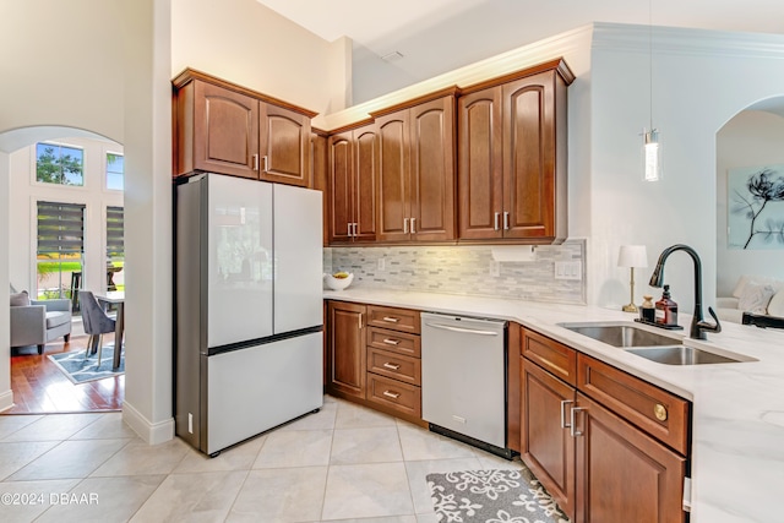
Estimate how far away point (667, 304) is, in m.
1.742
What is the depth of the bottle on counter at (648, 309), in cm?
186.6
